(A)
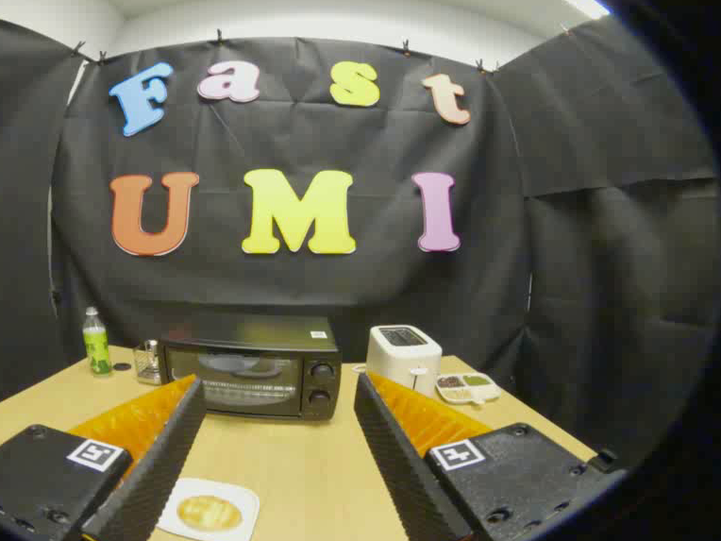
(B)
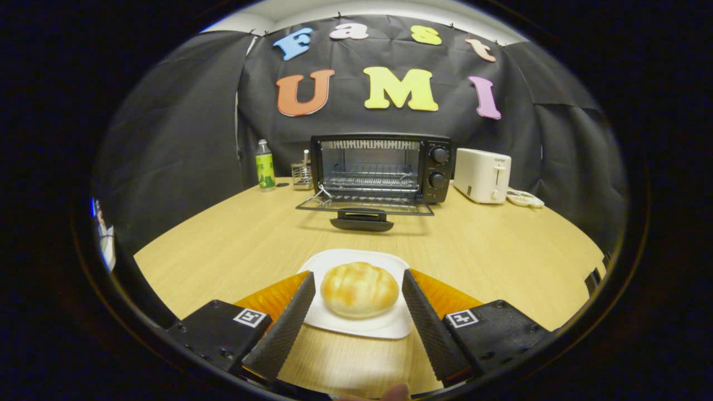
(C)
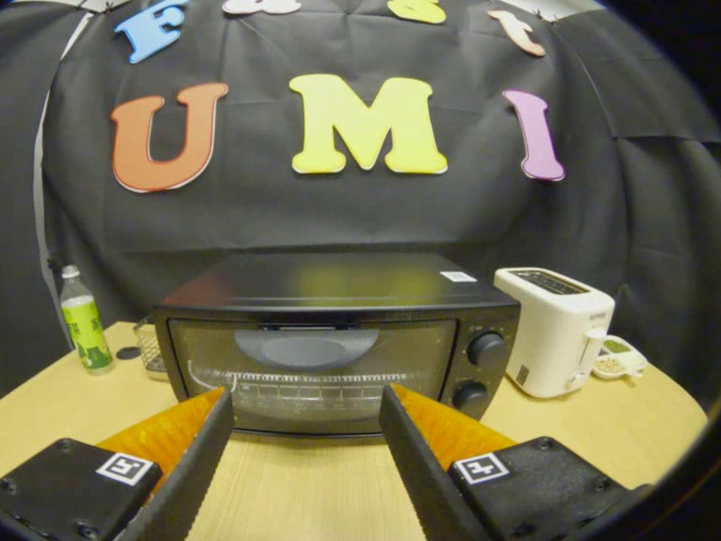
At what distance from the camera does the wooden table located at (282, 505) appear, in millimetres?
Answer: 195 millimetres, roughly.
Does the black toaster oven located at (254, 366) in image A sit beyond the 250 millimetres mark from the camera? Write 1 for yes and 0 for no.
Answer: 1
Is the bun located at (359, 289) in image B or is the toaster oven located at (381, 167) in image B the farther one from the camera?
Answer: the toaster oven
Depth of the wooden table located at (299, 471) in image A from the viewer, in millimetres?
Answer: Looks like 386 millimetres.
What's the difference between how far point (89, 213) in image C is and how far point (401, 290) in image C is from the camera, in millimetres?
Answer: About 235 millimetres further away.
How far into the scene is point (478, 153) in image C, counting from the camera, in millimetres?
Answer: Point (478, 153) in image C sits about 659 millimetres away.
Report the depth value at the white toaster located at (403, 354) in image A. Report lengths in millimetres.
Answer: About 582 millimetres.
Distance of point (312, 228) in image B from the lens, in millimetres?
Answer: Depth: 340 millimetres.
